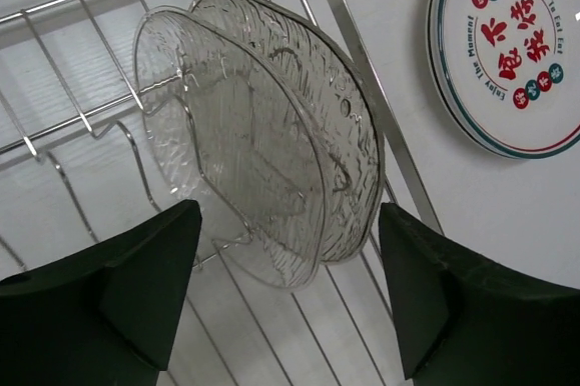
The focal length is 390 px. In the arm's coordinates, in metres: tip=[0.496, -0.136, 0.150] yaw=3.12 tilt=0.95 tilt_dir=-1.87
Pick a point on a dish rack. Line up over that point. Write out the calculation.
Dish rack: at (73, 173)
Spot straight below the gripper: (227, 192)
Offset right in the image ≈ -0.095 m
Offset up in the image ≈ 0.014 m
Image right, in the arm's axes = (cos(yaw), sin(yaw)) = (cos(3.12), sin(3.12)) = (-1.000, 0.022)
Image up, in the arm's axes = (-sin(yaw), cos(yaw)) = (-0.022, -1.000)
Move = offset right · image right + offset up · image up = -0.095 · (-1.000, 0.022) + 0.014 · (-0.022, -1.000) = (0.095, -0.016) m
Target = tip + move = (0.496, -0.136) + (0.095, -0.016) = (0.591, -0.152) m
Length of the move = √(0.095² + (-0.016)²) = 0.096 m
Lined up before moving (within 0.02 m)? 0.096 ≥ 0.02, so no
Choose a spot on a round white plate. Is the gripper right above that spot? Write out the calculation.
Round white plate: at (523, 17)
Spot straight below the gripper: (227, 192)
Offset right in the image ≈ 0.252 m
Offset up in the image ≈ 0.150 m
Image right, in the arm's axes = (cos(yaw), sin(yaw)) = (cos(3.12), sin(3.12)) = (-1.000, 0.022)
Image up, in the arm's axes = (-sin(yaw), cos(yaw)) = (-0.022, -1.000)
Move = offset right · image right + offset up · image up = 0.252 · (-1.000, 0.022) + 0.150 · (-0.022, -1.000) = (-0.255, -0.144) m
Target = tip + move = (0.496, -0.136) + (-0.255, -0.144) = (0.241, -0.280) m
Length of the move = √((-0.255)² + (-0.144)²) = 0.293 m
Lined up (within 0.02 m)? 0.293 ≥ 0.02, so no
